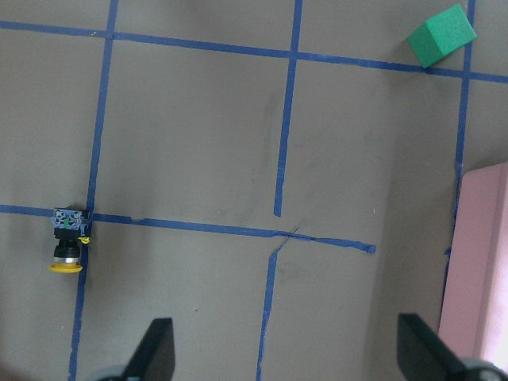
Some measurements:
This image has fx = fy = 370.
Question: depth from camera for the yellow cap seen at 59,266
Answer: 44.8 cm

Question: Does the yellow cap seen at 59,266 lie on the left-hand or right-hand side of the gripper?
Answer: Left

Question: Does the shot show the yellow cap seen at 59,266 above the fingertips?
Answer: Yes

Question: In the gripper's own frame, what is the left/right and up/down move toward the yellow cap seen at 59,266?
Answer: Left: 25.2 cm; down: 6.6 cm

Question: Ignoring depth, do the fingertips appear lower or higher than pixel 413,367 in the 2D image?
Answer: Higher

